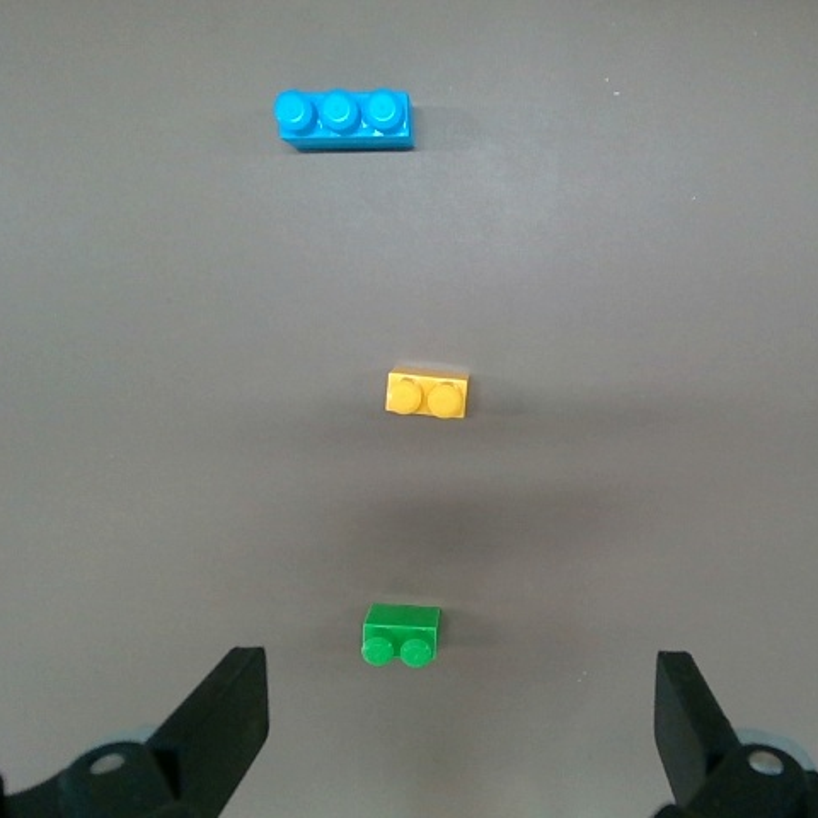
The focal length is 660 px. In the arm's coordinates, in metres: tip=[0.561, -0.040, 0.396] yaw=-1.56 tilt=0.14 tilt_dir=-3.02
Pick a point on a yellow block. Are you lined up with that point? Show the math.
Yellow block: at (430, 392)
Where the gripper would land: (485, 381)
Gap right in the picture ≈ -0.042 m
Gap up in the picture ≈ -0.001 m
Picture right, in the arm's axes = (cos(yaw), sin(yaw)) = (cos(-1.56), sin(-1.56)) = (0.011, -1.000)
Picture up, in the arm's axes = (-sin(yaw), cos(yaw)) = (1.000, 0.011)
Move = gap right · picture right + gap up · picture up = -0.042 · (0.011, -1.000) + (-0.001) · (1.000, 0.011) = (-0.001, 0.042) m
Goal = tip + move = (0.561, -0.040) + (-0.001, 0.042) = (0.560, 0.002) m
Distance to move = √((-0.001)² + 0.042²) = 0.042 m
Lined up (within 0.02 m)? 0.042 ≥ 0.02, so no
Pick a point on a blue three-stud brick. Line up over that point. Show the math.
Blue three-stud brick: at (317, 120)
Where the gripper would land: (485, 381)
Gap right in the picture ≈ -0.114 m
Gap up in the picture ≈ 0.201 m
Picture right, in the arm's axes = (cos(yaw), sin(yaw)) = (cos(-1.56), sin(-1.56)) = (0.011, -1.000)
Picture up, in the arm's axes = (-sin(yaw), cos(yaw)) = (1.000, 0.011)
Move = gap right · picture right + gap up · picture up = -0.114 · (0.011, -1.000) + 0.201 · (1.000, 0.011) = (0.200, 0.116) m
Goal = tip + move = (0.561, -0.040) + (0.200, 0.116) = (0.761, 0.076) m
Distance to move = √(0.200² + 0.116²) = 0.231 m
Lined up already (within 0.02 m)? 0.231 ≥ 0.02, so no
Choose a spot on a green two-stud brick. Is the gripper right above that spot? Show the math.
Green two-stud brick: at (404, 631)
Where the gripper would land: (485, 381)
Gap right in the picture ≈ -0.074 m
Gap up in the picture ≈ -0.207 m
Picture right, in the arm's axes = (cos(yaw), sin(yaw)) = (cos(-1.56), sin(-1.56)) = (0.011, -1.000)
Picture up, in the arm's axes = (-sin(yaw), cos(yaw)) = (1.000, 0.011)
Move = gap right · picture right + gap up · picture up = -0.074 · (0.011, -1.000) + (-0.207) · (1.000, 0.011) = (-0.208, 0.072) m
Goal = tip + move = (0.561, -0.040) + (-0.208, 0.072) = (0.353, 0.032) m
Distance to move = √((-0.208)² + 0.072²) = 0.220 m
Lined up (within 0.02 m)? 0.220 ≥ 0.02, so no
